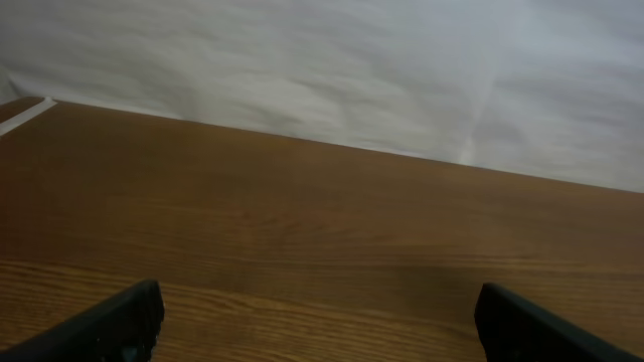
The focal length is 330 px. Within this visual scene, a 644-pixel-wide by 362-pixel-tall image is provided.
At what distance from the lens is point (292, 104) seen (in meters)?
0.617

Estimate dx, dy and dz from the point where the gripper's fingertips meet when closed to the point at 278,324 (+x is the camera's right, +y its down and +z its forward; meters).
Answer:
(-0.032, 0.088, 0.186)

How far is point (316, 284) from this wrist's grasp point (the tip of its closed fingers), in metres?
0.240

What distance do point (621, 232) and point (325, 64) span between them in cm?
54.5

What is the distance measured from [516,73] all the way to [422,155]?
21.1 cm

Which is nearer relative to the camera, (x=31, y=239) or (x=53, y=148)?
(x=31, y=239)

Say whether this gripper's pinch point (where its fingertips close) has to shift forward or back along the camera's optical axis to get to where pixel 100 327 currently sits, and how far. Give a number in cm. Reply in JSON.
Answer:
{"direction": "back", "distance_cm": 2.3}

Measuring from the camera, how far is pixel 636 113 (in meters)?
0.581

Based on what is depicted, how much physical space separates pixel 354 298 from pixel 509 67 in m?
0.491

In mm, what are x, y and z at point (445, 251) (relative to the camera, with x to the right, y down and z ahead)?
(160, 86, 400)

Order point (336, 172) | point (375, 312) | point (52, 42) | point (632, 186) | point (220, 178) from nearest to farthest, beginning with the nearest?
point (375, 312), point (220, 178), point (336, 172), point (52, 42), point (632, 186)

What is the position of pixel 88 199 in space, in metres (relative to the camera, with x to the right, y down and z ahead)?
(-0.273, 0.021, 0.390)

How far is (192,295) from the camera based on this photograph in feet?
0.967

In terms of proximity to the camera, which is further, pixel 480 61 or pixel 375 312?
pixel 480 61

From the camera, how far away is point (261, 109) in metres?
0.624

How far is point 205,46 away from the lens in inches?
22.46

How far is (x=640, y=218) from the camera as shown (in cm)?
55.3

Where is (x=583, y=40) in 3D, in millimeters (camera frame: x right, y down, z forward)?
(440, -231, 530)

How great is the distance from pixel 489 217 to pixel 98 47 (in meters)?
0.720

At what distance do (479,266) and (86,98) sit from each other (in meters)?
0.736

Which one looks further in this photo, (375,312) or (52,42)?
(52,42)

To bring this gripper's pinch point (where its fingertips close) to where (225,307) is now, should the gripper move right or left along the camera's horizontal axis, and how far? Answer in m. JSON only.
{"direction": "left", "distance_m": 0.079}

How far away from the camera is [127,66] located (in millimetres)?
594

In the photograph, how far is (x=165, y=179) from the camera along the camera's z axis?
0.451 meters

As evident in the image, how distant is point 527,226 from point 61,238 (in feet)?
1.945

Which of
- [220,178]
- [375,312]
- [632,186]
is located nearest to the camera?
[375,312]

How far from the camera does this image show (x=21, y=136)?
0.498 metres
